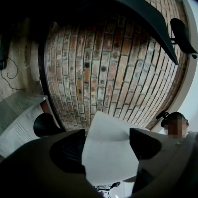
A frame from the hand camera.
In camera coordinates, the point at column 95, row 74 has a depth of 0.398 meters.
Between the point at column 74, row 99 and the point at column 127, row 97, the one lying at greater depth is the point at column 74, row 99.
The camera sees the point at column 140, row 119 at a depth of 0.565 meters.
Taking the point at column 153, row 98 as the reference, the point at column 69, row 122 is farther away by 0.323 meters.
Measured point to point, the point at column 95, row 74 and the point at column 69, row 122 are 0.707 meters apart.
